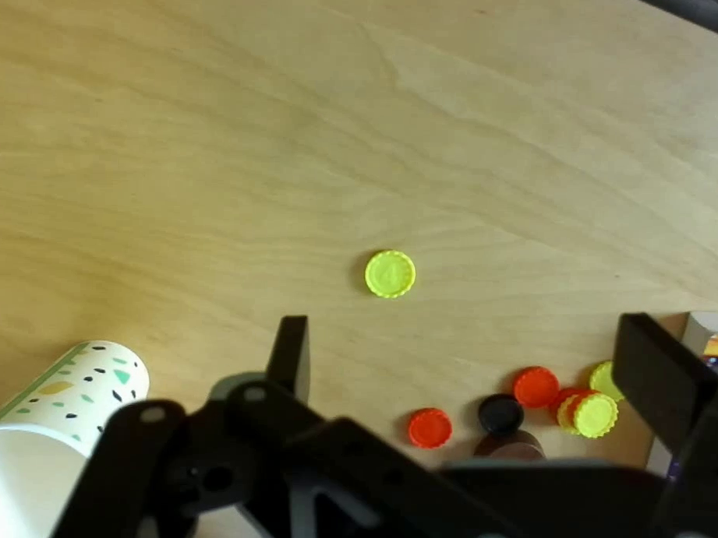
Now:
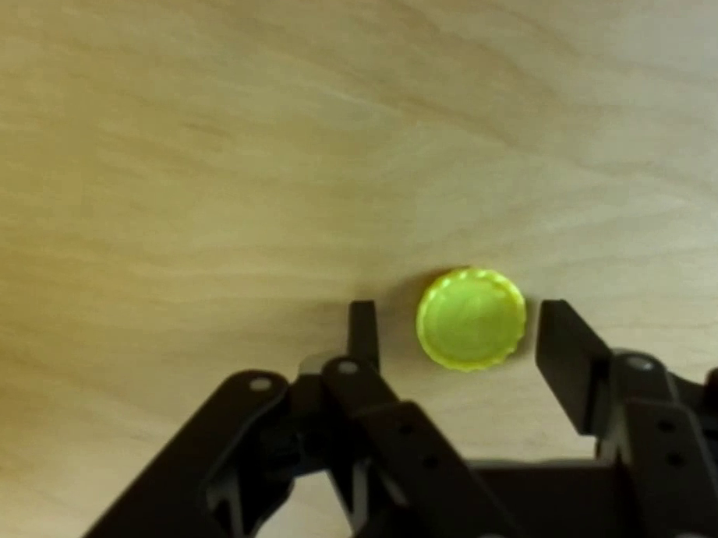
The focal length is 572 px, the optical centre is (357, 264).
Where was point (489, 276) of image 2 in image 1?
[399, 254]
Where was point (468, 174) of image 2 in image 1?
[385, 207]
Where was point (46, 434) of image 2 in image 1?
[182, 322]
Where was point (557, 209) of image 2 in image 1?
[425, 224]
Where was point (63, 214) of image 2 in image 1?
[204, 218]
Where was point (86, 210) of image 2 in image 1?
[214, 217]
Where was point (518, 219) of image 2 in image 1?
[407, 228]
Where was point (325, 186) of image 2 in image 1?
[322, 210]
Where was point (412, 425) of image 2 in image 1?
on the gripper
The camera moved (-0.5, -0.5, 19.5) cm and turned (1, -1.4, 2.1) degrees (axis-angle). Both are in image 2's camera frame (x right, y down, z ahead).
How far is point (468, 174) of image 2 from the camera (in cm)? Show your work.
Same point in image 1: (385, 207)
Lens distortion: small
Without the rotation = (385, 207) rotated by (-1, 1.4, -2.1) degrees = (397, 216)
Parallax in x = 397 - 468 = -71 px
Pixels from centre = 397 - 357 = 40 px
Depth = (focal length × move right - pixels from centre × move ahead) / parallax = (572 × (-0.5) - 40 × 19.5) / (-71) = (-286 - 780) / (-71) = -1066 / (-71) = 15.0 cm
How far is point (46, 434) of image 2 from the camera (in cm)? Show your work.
Same point in image 1: (182, 322)
Lens distortion: small
Without the rotation = (182, 322) rotated by (-1, 1.4, -2.1) degrees = (199, 338)
Parallax in x = 199 - 46 = 153 px
Pixels from centre = 199 - 357 = -158 px
Depth = (focal length × move right - pixels from centre × move ahead) / parallax = (572 × (-0.5) - (-158) × 19.5) / 153 = (-286 - (-3081)) / 153 = 2795 / 153 = 18.3 cm
